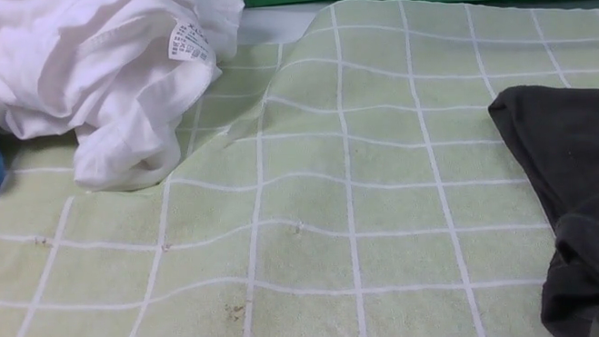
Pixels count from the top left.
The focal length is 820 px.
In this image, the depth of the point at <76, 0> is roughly 44.9 cm.
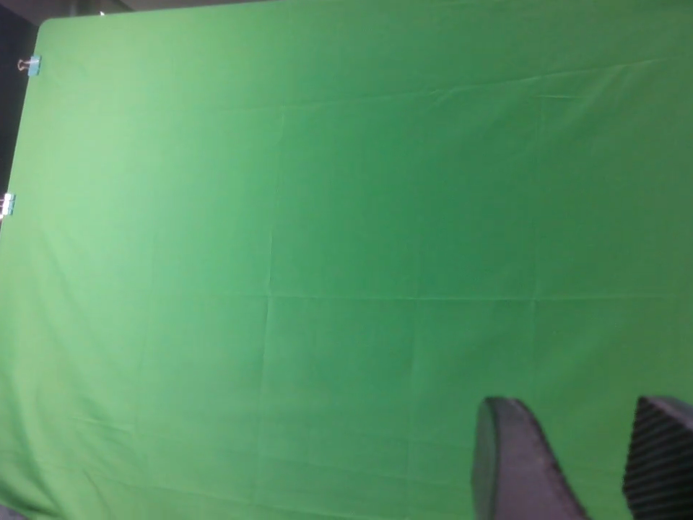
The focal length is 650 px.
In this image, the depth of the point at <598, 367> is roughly 64.5 cm.
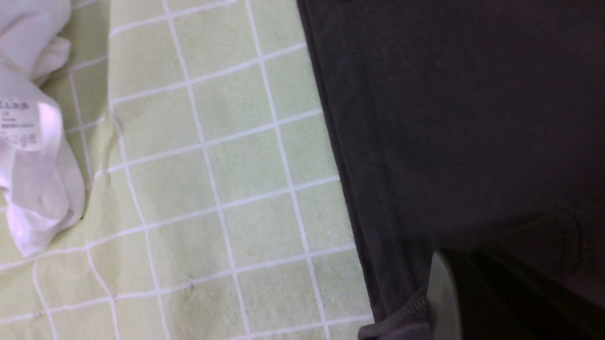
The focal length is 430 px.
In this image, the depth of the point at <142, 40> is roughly 24.9 cm.
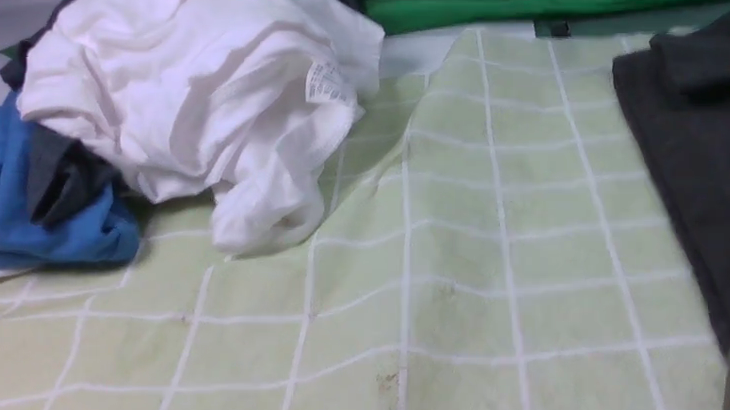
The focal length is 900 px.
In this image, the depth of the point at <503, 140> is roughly 48.4 cm.
